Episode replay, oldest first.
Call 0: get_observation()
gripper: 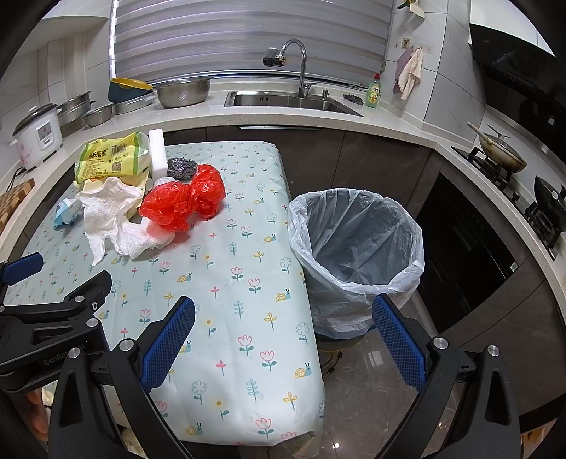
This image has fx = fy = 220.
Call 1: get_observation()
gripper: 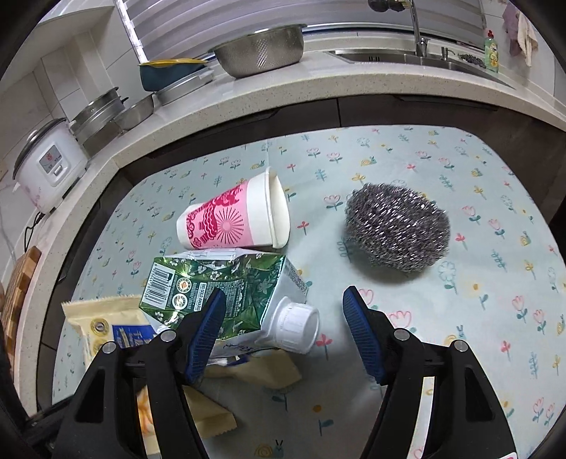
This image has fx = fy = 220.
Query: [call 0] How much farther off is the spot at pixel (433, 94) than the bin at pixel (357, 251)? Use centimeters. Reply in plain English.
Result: 19.5cm behind.
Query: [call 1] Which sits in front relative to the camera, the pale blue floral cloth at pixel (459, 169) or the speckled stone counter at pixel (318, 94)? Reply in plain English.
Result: The pale blue floral cloth sits closer.
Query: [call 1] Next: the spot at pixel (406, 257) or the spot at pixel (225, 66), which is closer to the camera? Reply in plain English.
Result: The spot at pixel (406, 257) is the nearer one.
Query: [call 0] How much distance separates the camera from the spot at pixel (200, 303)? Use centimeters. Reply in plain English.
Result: I'd estimate 25.1cm.
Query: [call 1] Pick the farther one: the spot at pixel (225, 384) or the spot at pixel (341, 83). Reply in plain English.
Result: The spot at pixel (341, 83) is farther.
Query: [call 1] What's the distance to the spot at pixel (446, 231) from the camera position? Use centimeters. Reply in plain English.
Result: Depth: 10.8cm.
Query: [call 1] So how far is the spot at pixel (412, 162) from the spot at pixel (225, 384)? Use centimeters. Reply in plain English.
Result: Around 27.2cm.
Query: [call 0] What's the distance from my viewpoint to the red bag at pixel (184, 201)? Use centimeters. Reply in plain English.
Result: The camera is 28.7cm from the red bag at pixel (184, 201).
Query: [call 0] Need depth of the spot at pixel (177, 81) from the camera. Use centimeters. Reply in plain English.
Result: Somewhere near 72.1cm.
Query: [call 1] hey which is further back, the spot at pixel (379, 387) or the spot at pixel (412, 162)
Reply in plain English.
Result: The spot at pixel (412, 162).
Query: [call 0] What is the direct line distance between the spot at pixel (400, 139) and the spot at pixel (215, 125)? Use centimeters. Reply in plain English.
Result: It's about 73.8cm.
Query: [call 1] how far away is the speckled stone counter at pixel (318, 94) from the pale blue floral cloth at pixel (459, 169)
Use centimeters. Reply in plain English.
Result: About 24.9cm, straight-line.
